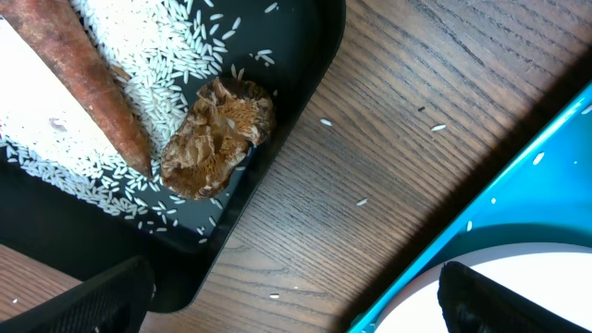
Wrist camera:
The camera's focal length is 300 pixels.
**Question:** the black tray at (58, 229) less than 0.086 metres from the end effector fingertips
**Answer:** No

**Question:** Check: the teal tray at (531, 207) lies to the left of the end effector?
**Answer:** No

**Question:** What advance is still needed to bring the fingertips level with the sausage at (43, 21) in m?
**Answer:** 0.070 metres in the pointing direction.

**Question:** From the wrist camera's point of view, how high or low is the sausage at (43, 21) relative to the gripper's aim in m?
**Answer:** 0.072 metres up in the tool frame.

**Question:** Where is the sausage at (43, 21) left-right relative to the gripper fingers, and how far in m?
**Answer:** 0.107 metres left, more or less.

